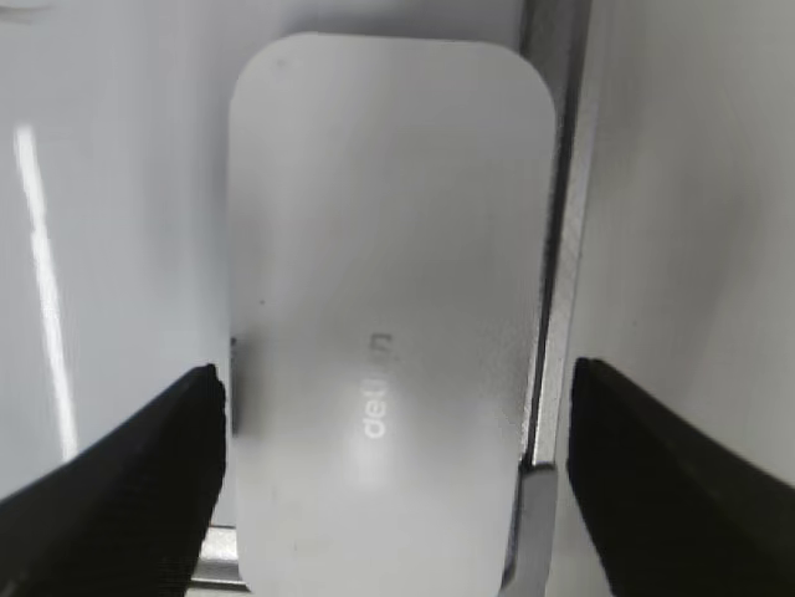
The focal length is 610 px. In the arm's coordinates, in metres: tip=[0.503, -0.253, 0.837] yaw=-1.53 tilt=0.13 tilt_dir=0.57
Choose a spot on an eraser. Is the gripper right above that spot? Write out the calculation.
Eraser: at (388, 249)
Spot straight below the gripper: (395, 393)
Gap right in the image: about -0.002 m
Gap up in the image: about 0.029 m
Image right, in the arm's axes = (cos(yaw), sin(yaw)) = (cos(-1.53), sin(-1.53)) = (0.041, -0.999)
Image up, in the arm's axes = (-sin(yaw), cos(yaw)) = (0.999, 0.041)
Move = gap right * image right + gap up * image up = -0.002 * (0.041, -0.999) + 0.029 * (0.999, 0.041) = (0.029, 0.003) m
New position = tip + move = (0.503, -0.253) + (0.029, 0.003) = (0.532, -0.250) m
Length of the move = sqrt(0.029^2 + 0.003^2) = 0.029 m
Lined up (within 0.02 m)? 0.029 >= 0.02, so no
